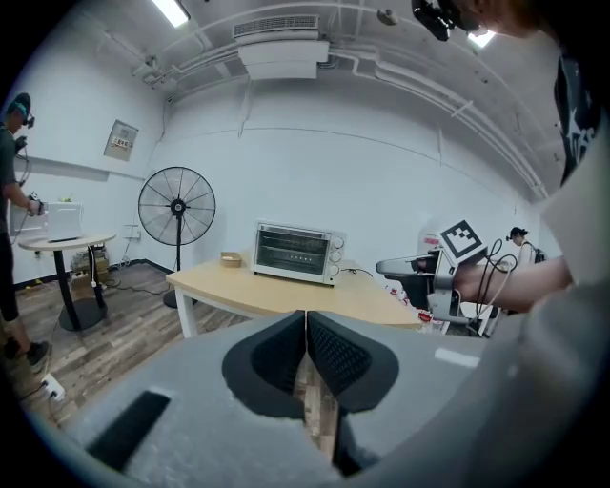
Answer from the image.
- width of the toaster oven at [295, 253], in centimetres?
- about 24 cm
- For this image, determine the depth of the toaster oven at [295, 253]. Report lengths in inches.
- about 27 in
